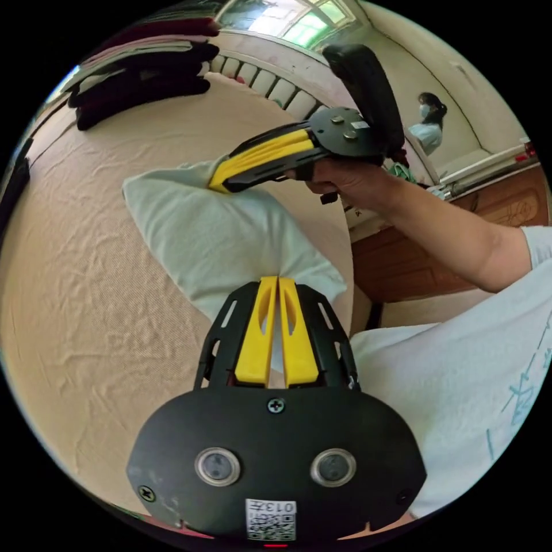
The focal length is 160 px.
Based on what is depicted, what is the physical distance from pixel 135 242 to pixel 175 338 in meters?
0.109

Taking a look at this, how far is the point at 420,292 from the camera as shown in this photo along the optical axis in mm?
1088

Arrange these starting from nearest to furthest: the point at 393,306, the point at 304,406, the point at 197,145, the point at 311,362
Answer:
1. the point at 304,406
2. the point at 311,362
3. the point at 197,145
4. the point at 393,306

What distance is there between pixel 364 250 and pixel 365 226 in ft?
0.939

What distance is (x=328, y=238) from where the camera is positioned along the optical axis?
0.913 feet

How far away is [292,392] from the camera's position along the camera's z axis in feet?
0.161

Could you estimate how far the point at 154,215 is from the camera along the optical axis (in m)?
0.130

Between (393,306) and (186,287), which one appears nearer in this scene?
(186,287)

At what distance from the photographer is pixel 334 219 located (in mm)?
299

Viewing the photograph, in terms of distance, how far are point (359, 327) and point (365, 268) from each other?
0.611 meters

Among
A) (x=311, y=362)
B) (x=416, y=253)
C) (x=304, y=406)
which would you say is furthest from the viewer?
(x=416, y=253)

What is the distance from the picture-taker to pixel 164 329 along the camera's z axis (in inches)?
5.28

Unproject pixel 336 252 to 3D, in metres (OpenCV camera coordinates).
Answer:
(0.108, -0.052, 0.284)

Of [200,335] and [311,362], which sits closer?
[311,362]

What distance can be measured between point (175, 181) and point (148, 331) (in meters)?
0.166

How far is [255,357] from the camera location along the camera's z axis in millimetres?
68

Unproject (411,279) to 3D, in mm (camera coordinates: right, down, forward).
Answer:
(1084, -13, 1052)

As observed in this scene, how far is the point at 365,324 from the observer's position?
1526 millimetres

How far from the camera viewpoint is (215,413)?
4.1cm

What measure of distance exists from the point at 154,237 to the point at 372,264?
1.381m

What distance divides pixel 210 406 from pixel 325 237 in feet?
0.923

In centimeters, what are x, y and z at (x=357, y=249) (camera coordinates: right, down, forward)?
(60.8, -24.0, 113.2)

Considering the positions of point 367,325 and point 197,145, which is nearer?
point 197,145
